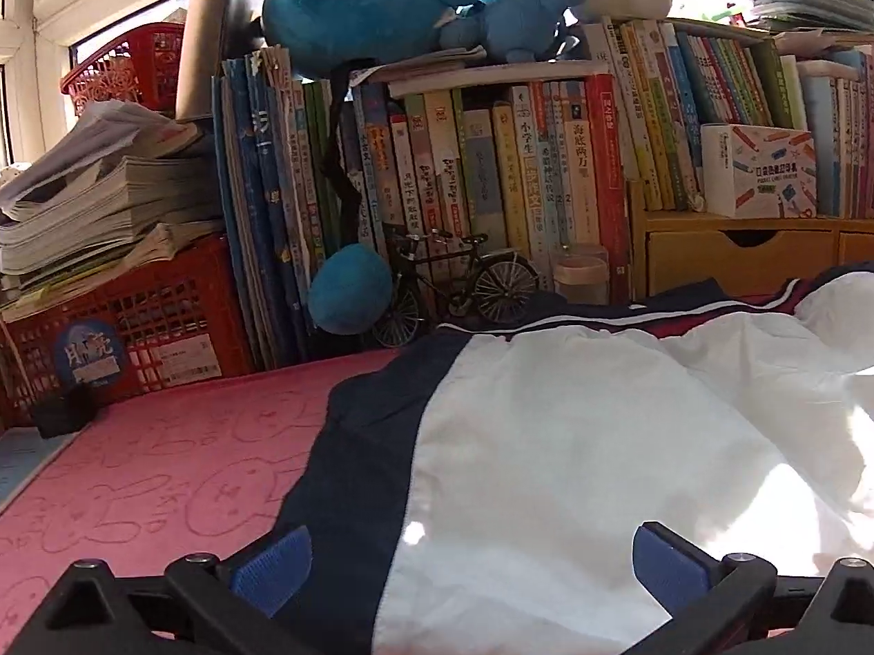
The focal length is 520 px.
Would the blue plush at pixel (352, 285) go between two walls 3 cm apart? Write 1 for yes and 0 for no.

0

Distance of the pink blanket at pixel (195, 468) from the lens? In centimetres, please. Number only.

31.4

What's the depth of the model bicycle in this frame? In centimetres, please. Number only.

46.5

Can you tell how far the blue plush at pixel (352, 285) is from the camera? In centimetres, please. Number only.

40.2

